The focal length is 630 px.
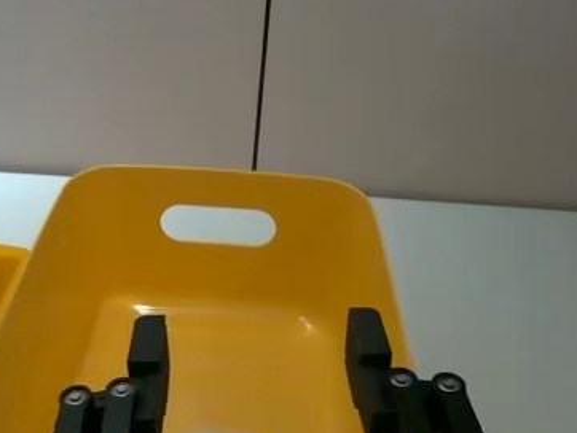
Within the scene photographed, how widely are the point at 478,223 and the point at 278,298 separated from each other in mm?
216

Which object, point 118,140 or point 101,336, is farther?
point 118,140

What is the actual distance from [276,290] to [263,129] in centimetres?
15.9

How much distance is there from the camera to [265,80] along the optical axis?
519 mm

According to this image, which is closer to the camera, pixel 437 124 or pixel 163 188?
pixel 163 188

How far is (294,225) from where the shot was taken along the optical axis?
16.53 inches

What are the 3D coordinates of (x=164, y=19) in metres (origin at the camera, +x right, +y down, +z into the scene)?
(-0.095, -0.151, 0.488)

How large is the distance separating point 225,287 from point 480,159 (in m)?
0.259

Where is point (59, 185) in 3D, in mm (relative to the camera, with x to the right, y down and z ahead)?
(-213, -29, 572)

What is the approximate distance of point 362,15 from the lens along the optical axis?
485mm

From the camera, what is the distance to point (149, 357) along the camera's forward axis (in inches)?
6.17

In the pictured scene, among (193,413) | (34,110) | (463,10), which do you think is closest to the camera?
(193,413)

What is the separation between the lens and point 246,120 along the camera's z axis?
543mm

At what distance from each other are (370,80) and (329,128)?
2.13 inches

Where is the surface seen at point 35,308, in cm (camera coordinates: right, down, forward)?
(-13.8, 5.0, 32.8)

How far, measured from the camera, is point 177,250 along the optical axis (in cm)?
43.4

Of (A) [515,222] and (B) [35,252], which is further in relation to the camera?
(A) [515,222]

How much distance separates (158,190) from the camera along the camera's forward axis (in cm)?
40.3

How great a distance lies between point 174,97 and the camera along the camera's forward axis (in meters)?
0.530

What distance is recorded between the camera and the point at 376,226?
14.44 inches

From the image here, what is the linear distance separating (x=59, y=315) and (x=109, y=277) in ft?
0.249

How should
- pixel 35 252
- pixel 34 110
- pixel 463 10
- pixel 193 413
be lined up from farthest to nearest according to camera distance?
pixel 34 110
pixel 463 10
pixel 193 413
pixel 35 252

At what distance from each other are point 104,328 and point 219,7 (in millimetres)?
254
